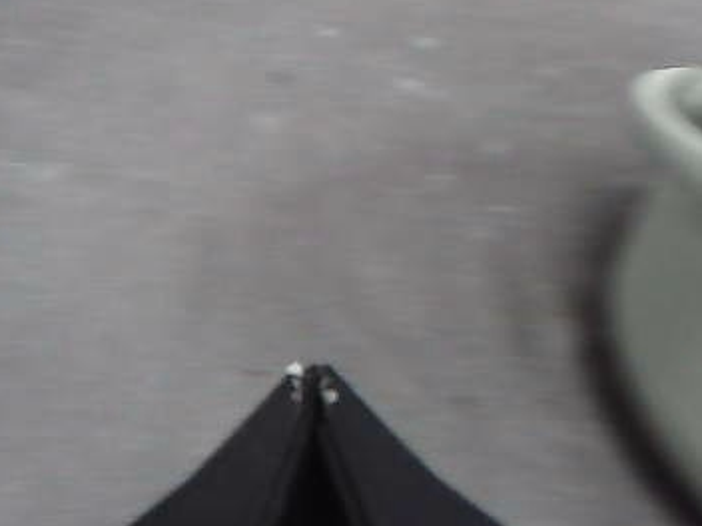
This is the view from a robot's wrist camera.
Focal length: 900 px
Is it more than 1000 mm from the camera to the surface at [509, 198]? Answer yes or no. Answer: no
does the surface at [489, 122] sit closer to the lens than the surface at [66, 313] does
Answer yes or no. Answer: no
Estimate depth: the surface at [174, 519]. No need to be exact. Answer: approximately 88 mm
